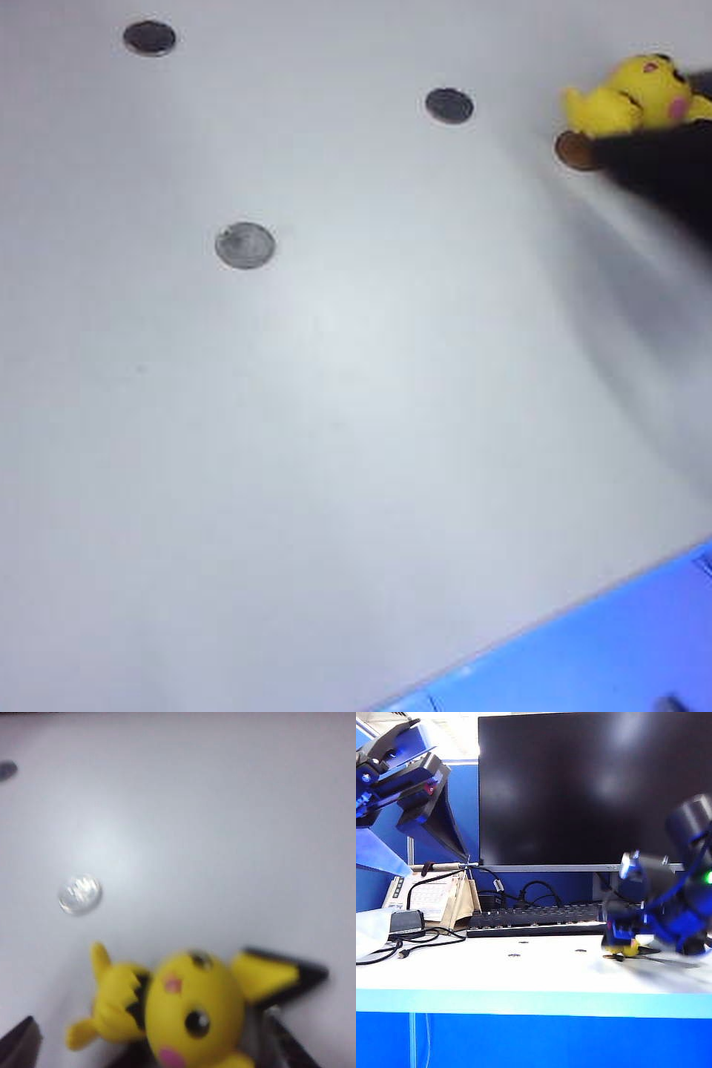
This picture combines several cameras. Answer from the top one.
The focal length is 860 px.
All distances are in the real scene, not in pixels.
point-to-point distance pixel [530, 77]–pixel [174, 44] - 138 millimeters
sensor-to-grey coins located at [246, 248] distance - 285 millimeters
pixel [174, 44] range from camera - 329 millimeters
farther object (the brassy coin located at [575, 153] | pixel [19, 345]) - The brassy coin located at [575, 153]
